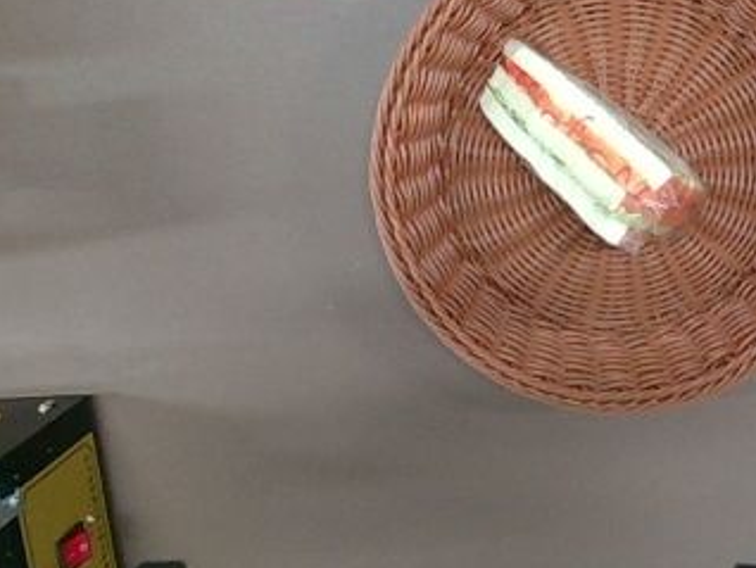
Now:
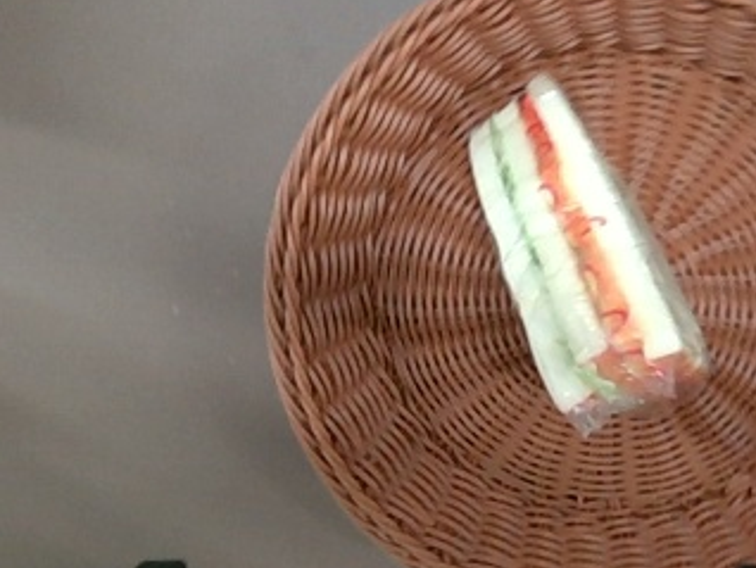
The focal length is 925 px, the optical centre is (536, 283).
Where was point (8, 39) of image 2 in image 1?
[141, 172]
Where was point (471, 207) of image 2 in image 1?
[500, 149]
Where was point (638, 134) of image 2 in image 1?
[591, 50]
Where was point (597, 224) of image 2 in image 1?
[588, 121]
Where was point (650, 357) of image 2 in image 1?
[655, 188]
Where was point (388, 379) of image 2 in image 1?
[493, 290]
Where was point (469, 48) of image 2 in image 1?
[454, 43]
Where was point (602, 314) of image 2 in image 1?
[615, 175]
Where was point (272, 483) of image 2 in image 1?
[444, 397]
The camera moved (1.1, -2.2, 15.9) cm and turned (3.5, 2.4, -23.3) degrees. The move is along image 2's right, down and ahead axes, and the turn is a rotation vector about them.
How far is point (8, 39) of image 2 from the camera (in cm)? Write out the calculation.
Same point in image 1: (141, 172)
Lens distortion: small
Without the rotation = (141, 172) rotated by (-3.5, -2.4, 23.3) degrees = (166, 70)
Shift in x = 166 − 8 = 158 px
Pixels from centre = 166 − 536 = -370 px
Depth = (focal length × move right − pixels from centre × move ahead) ÷ shift = (925 × 1.1 − (-370) × 15.9) ÷ 158 = (1017.5 − (-5883)) ÷ 158 = 6900.5 ÷ 158 = 43.7 cm
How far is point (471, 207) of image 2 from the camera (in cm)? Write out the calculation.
Same point in image 1: (500, 149)
Lens distortion: small
Without the rotation = (500, 149) rotated by (-3.5, -2.4, 23.3) degrees = (507, 194)
Shift in x = 507 − 471 = 36 px
Pixels from centre = 507 − 536 = -29 px
Depth = (focal length × move right − pixels from centre × move ahead) ÷ shift = (925 × 1.1 − (-29) × 15.9) ÷ 36 = (1017.5 − (-461.1)) ÷ 36 = 1478.6 ÷ 36 = 41.1 cm
